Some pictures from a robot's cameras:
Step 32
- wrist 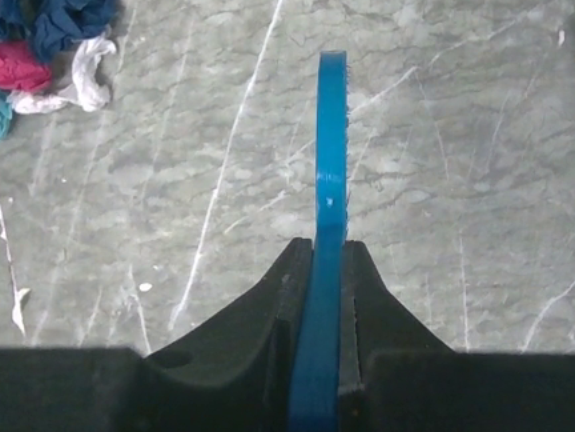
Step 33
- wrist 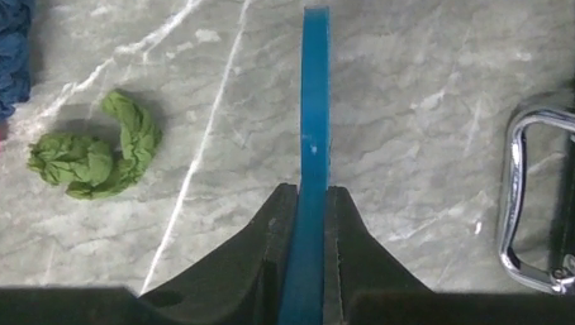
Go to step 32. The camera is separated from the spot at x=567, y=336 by 359 mm.
